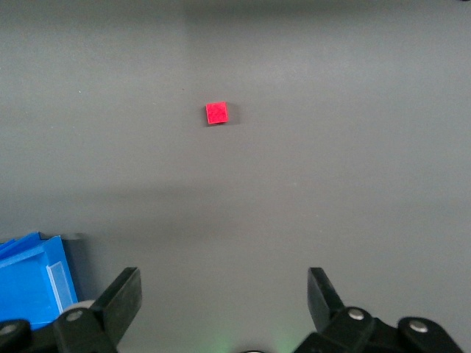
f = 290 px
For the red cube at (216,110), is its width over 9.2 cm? No.
